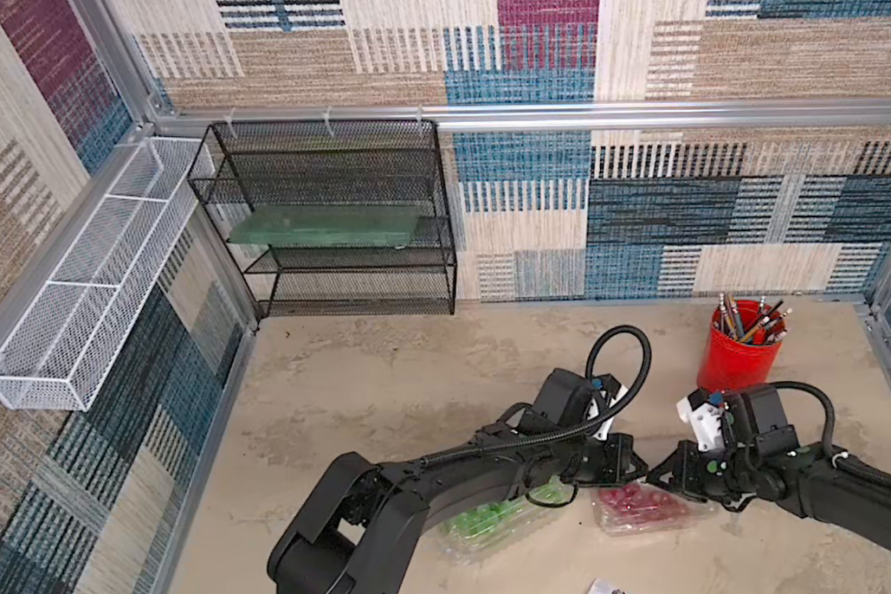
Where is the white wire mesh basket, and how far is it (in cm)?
(52, 365), 70.4 cm
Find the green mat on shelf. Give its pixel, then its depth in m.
(274, 226), 0.993 m
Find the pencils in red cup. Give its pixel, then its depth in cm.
(769, 326), 98.5 cm
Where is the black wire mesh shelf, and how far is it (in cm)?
(356, 219), 99.9 cm
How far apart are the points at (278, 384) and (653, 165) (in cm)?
72.8
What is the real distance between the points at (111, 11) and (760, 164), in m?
0.940
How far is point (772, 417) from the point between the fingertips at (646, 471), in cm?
21.7
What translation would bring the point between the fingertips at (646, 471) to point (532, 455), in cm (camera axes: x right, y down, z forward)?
-15.4, -4.9, -20.6
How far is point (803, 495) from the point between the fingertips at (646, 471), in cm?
26.9
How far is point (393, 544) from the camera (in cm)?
50.3
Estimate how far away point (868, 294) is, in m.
1.263
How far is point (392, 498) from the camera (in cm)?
54.5
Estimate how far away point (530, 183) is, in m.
1.080
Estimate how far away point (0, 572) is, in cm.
69.2
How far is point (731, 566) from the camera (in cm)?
91.1
